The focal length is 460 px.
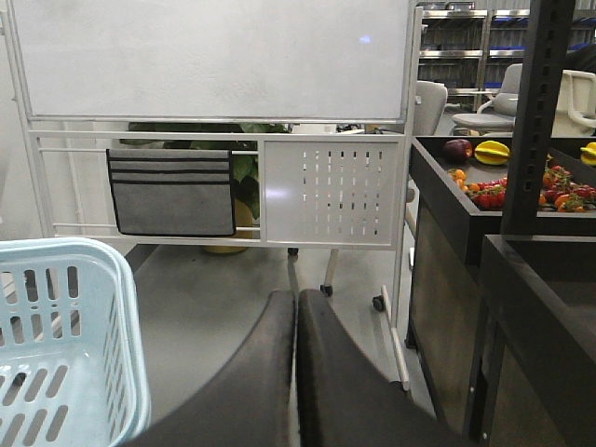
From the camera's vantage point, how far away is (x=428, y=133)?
184.8 cm

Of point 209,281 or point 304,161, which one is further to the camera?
point 209,281

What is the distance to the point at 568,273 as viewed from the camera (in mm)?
739

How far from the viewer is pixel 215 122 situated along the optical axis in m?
1.410

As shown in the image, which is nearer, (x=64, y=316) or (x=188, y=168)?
(x=64, y=316)

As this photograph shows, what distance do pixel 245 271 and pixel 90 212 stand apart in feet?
2.418

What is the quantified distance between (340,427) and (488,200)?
3.534 ft

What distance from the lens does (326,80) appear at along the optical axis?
1.350m

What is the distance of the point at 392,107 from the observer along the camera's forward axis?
136.1cm

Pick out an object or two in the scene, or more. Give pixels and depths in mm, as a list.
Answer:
- whiteboard [215, 56]: 1349 mm

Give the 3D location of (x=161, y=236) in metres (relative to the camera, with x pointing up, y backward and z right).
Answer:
(-0.088, -1.556, -0.452)

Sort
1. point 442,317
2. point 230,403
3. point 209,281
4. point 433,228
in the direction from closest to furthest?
point 230,403
point 442,317
point 433,228
point 209,281

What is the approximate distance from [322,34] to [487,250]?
2.724ft

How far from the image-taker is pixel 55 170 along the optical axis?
185.7cm

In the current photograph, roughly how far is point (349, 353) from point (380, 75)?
1.336 meters

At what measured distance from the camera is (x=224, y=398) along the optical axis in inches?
2.76

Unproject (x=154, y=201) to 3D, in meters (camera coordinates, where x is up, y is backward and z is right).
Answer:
(0.028, -1.509, -0.462)

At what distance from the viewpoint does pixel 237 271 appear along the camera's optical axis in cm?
223.1
